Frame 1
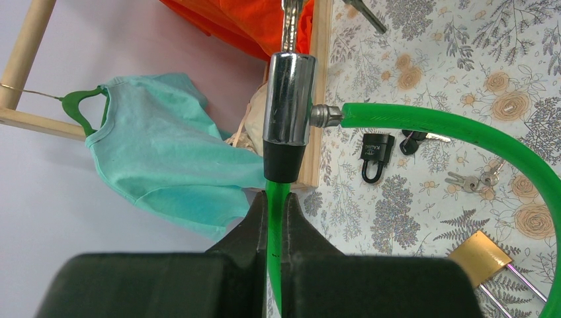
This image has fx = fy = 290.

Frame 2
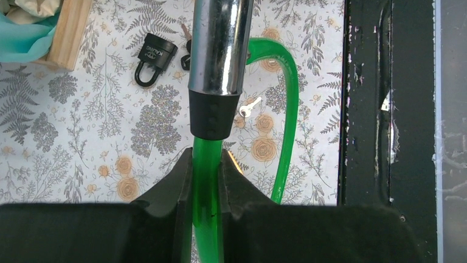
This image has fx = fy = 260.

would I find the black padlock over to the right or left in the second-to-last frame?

right

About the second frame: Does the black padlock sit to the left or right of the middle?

left

